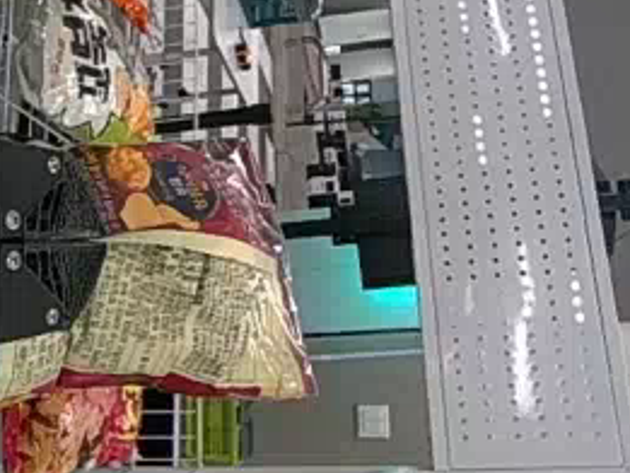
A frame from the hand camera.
**Question:** If you measured straight from the point at <498, 375> to the point at <503, 440> with a ruler, what would you get, in cm? Digits only.
**Answer:** 6

**Question:** Is the distance from the camera to the point at <483, 76> greater than the distance to the point at <498, 375>? Answer yes or no.
**Answer:** Yes

**Question:** need distance the point at <544, 457> to the point at <534, 160>
Use cm. Digits only.
**Answer:** 30

**Question:** Give me the depth of the point at <411, 13>. Use cm. Digits only.
**Answer:** 63

**Question:** Which object lies further away from the lens, the point at <534, 160> or the point at <305, 329>?
**Answer:** point at <305, 329>

**Question:** What's the depth to the point at <544, 457>, in cm? Digits only.
**Answer:** 50

